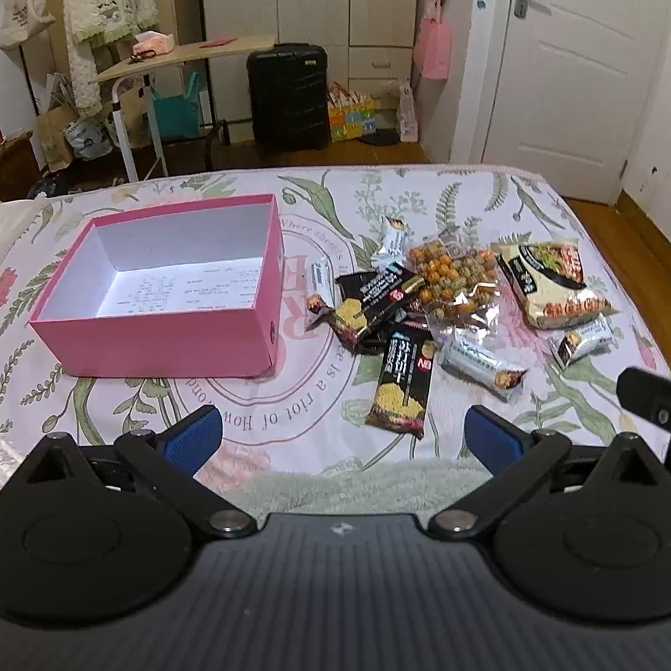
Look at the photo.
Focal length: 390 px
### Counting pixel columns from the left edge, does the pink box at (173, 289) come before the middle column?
yes

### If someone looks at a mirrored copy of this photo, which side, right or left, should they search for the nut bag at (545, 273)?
left

